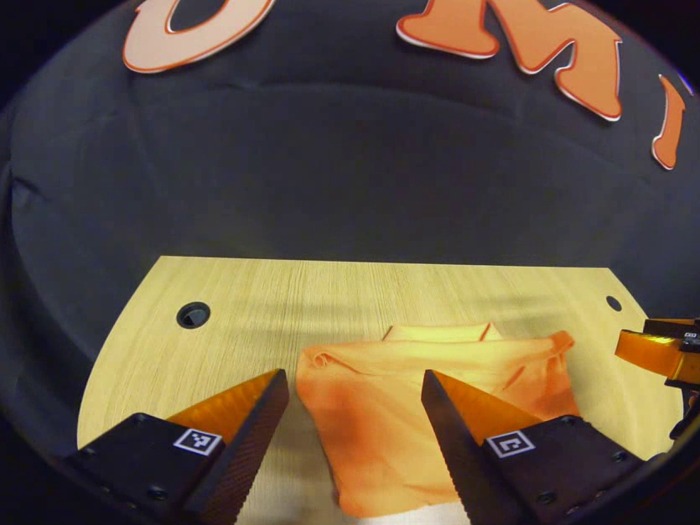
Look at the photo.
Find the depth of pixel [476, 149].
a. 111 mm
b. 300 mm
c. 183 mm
b.
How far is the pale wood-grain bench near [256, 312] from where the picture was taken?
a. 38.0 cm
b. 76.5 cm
a.
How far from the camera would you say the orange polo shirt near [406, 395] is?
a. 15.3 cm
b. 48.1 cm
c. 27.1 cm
c.
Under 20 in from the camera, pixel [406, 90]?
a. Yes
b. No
a.
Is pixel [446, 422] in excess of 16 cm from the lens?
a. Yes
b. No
b.
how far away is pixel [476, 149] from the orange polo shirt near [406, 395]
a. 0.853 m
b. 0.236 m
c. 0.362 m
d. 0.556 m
c.
